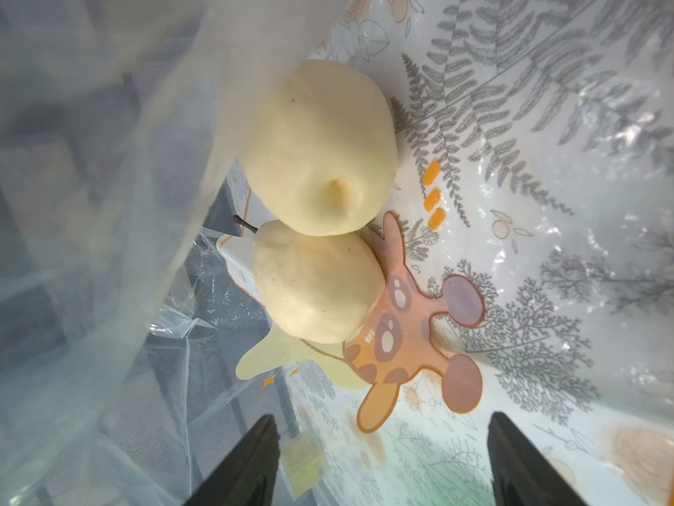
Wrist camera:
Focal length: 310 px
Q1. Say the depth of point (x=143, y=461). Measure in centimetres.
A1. 57.9 centimetres

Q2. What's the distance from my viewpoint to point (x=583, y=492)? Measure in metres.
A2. 0.116 metres

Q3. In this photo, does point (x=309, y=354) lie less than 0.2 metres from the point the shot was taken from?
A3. no

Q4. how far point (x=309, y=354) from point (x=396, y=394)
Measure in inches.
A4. 4.2 inches

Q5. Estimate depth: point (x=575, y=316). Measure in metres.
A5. 0.101 metres

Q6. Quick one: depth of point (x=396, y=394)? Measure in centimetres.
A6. 21.6 centimetres

